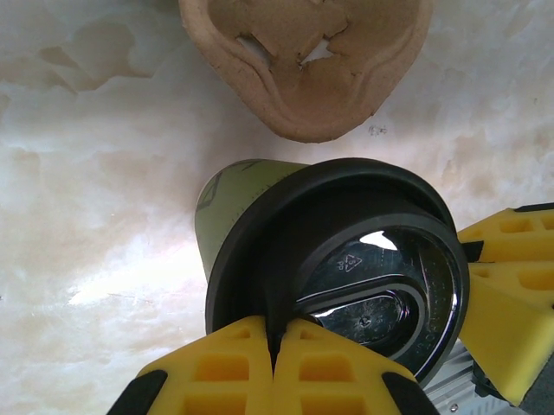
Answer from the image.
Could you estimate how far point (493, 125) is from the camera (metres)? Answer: Roughly 0.239 m from the viewpoint.
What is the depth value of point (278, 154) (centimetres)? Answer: It's roughly 19.0 cm from the lens.
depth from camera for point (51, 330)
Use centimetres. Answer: Its depth is about 17.7 cm.
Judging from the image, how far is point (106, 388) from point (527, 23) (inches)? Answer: Roughly 13.8 in in a straight line.
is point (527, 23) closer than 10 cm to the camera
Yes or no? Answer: no
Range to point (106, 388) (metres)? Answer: I'd say 0.198 m.
